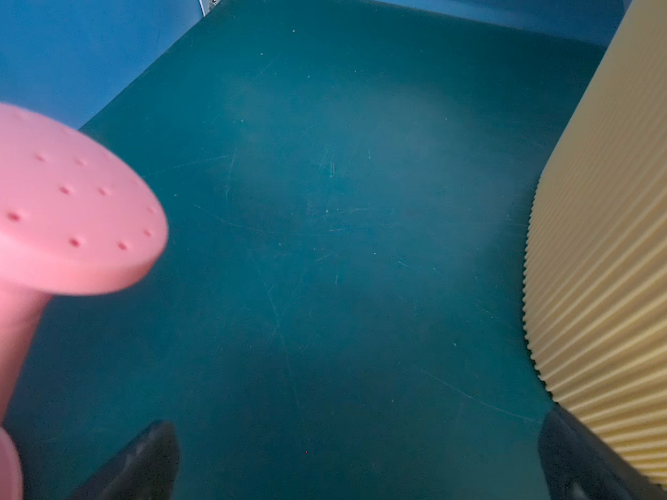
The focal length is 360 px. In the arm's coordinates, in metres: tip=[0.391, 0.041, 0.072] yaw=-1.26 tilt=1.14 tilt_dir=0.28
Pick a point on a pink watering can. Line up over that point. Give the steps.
Pink watering can: pixel (44, 221)
Going straight down, the gripper lands at: (337, 469)
Error right in the picture ≈ -0.056 m
Error up in the picture ≈ 0.020 m
Picture right, in the arm's axes = (cos(yaw), sin(yaw)) = (cos(-1.26), sin(-1.26)) = (0.306, -0.952)
Picture up, in the arm's axes = (-sin(yaw), cos(yaw)) = (0.952, 0.306)
Move = error right · picture right + error up · picture up = -0.056 · (0.306, -0.952) + 0.020 · (0.952, 0.306) = (0.002, 0.059) m
Target = tip + move = (0.391, 0.041) + (0.002, 0.059) = (0.393, 0.100) m
Distance to move = √(0.002² + 0.059²) = 0.059 m
Lined up before the move (within 0.02 m)? 0.059 ≥ 0.02, so no
